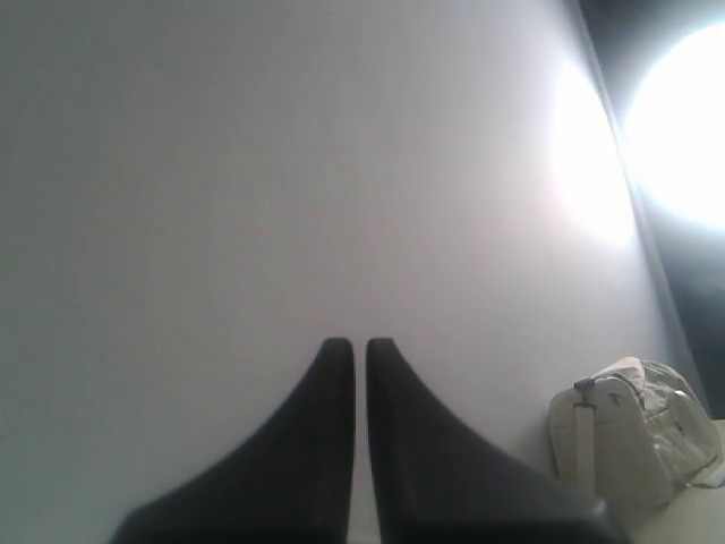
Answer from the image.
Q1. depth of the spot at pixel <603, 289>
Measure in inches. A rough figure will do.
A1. 73 inches

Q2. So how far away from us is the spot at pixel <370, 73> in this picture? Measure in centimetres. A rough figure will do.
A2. 115 centimetres

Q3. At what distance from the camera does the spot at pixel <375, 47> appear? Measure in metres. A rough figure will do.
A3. 1.19 metres

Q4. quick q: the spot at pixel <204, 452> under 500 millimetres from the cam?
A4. No

